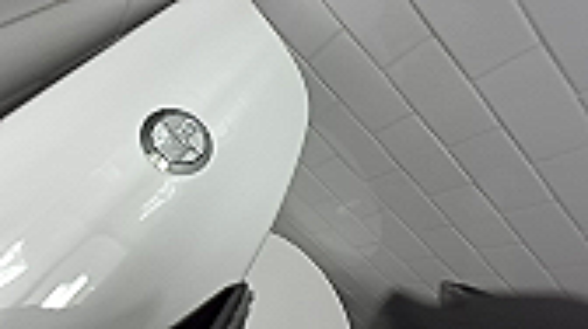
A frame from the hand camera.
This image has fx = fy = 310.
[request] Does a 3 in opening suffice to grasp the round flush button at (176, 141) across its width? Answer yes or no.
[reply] Yes.
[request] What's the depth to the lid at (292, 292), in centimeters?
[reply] 70.8 cm.
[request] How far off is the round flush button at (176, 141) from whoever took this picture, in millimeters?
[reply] 257 mm.
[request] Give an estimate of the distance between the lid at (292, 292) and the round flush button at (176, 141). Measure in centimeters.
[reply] 54.8 cm.
